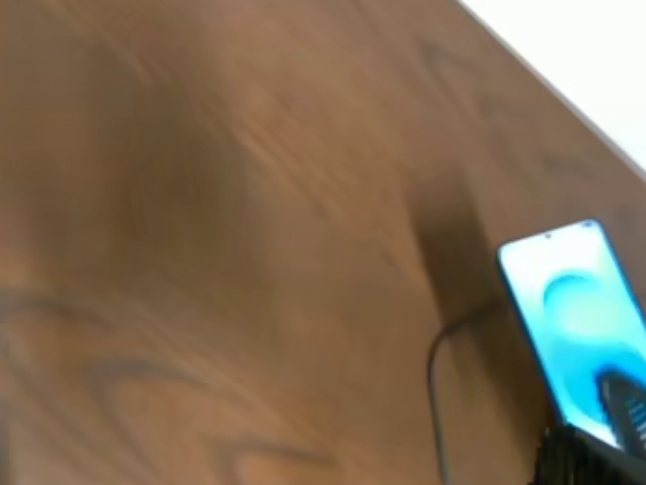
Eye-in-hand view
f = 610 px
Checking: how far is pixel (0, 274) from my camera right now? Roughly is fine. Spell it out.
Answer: three hundred eighty-four millimetres
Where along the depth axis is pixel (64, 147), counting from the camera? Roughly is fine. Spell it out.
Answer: four hundred twenty-six millimetres
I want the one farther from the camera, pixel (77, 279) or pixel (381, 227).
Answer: pixel (381, 227)
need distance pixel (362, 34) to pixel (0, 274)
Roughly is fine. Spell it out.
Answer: four hundred nineteen millimetres
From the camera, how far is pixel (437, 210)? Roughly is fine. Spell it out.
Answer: six hundred twenty millimetres
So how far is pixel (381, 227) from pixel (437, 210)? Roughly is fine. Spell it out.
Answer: seventy-six millimetres
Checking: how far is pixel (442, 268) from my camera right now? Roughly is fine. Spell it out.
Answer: six hundred seven millimetres
